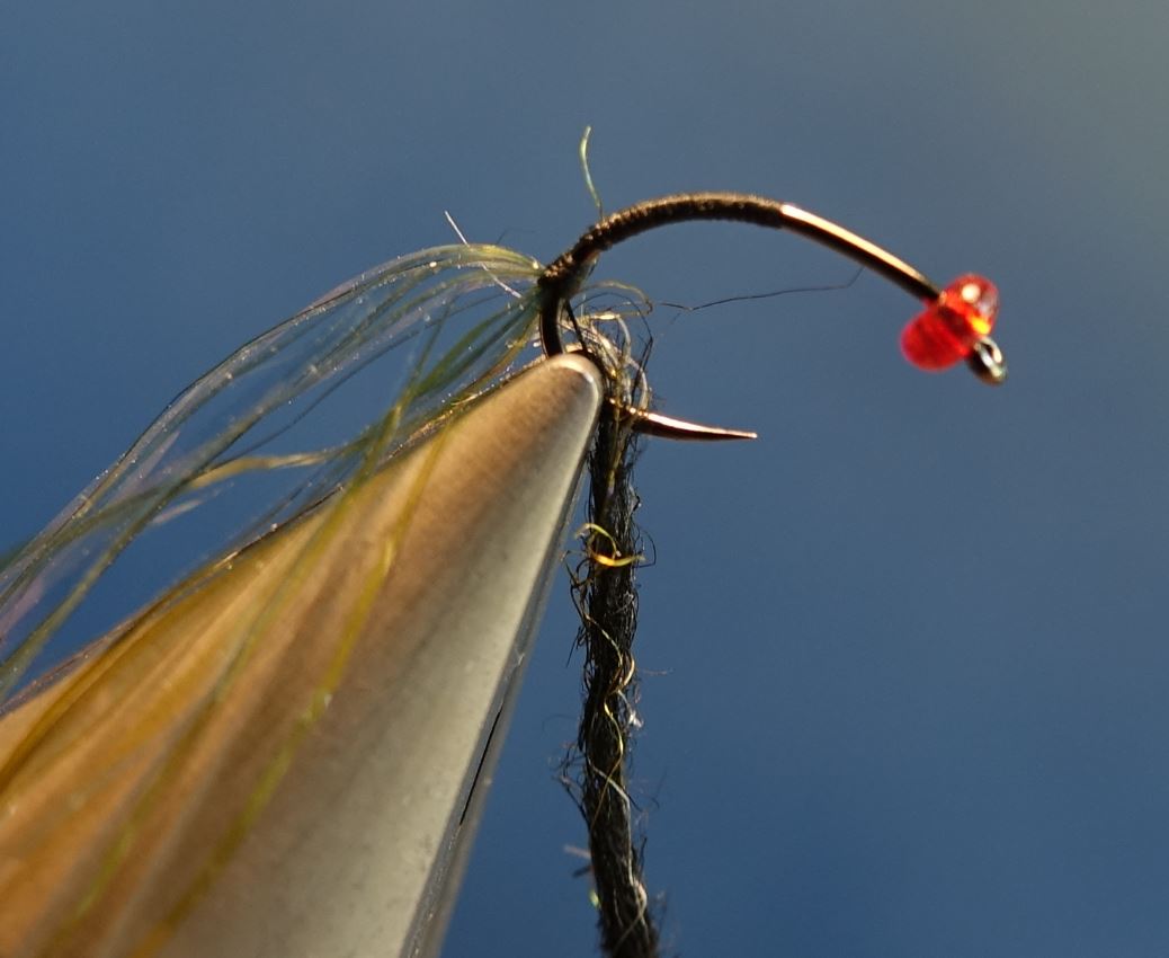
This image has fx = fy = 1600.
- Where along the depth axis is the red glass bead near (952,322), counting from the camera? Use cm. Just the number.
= 3.4
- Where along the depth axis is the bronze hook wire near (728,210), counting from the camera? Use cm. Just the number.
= 3.5
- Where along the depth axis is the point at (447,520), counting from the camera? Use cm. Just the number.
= 2.9
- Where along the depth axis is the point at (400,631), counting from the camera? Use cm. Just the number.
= 2.8
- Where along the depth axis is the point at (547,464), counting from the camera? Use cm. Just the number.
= 3.0
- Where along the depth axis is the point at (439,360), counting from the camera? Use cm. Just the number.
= 3.5
